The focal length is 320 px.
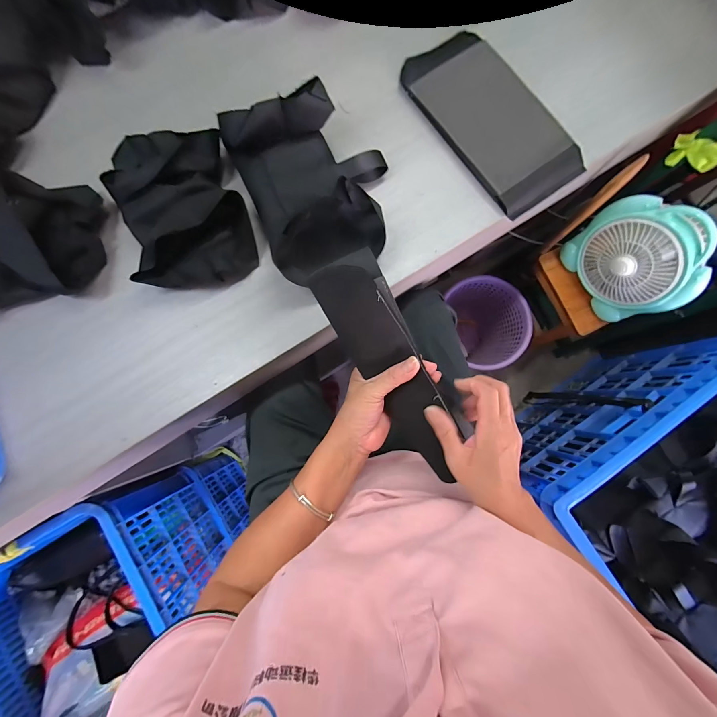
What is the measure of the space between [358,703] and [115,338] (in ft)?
1.540

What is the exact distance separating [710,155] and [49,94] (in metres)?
1.075

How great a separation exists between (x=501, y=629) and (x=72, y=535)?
844 mm

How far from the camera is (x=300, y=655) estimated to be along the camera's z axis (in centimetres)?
20.7

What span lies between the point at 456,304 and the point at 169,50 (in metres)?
0.958

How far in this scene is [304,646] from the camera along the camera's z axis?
0.697 feet

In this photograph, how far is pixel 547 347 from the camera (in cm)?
113.3

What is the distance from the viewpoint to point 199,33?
19.48 inches

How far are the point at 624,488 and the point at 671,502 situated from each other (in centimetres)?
10.0

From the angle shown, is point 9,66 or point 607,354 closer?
point 9,66

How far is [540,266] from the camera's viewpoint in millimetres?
789

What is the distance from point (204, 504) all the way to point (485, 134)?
0.970m

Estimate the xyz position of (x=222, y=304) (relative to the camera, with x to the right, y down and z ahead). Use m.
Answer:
(-0.187, -0.074, 0.435)

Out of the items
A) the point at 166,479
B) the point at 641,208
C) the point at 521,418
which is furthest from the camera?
the point at 521,418

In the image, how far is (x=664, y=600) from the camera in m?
0.649

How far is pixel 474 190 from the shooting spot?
0.466 m

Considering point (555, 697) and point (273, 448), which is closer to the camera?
point (555, 697)

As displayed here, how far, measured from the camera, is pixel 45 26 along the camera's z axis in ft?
1.440

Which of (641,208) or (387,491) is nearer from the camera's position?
(387,491)

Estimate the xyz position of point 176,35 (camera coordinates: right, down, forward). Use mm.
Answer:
(-285, -507, 491)

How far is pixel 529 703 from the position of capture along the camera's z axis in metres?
0.163

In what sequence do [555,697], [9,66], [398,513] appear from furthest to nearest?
[9,66], [398,513], [555,697]

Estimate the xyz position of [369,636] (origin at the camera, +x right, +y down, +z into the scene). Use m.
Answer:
(0.008, 0.189, 0.218)
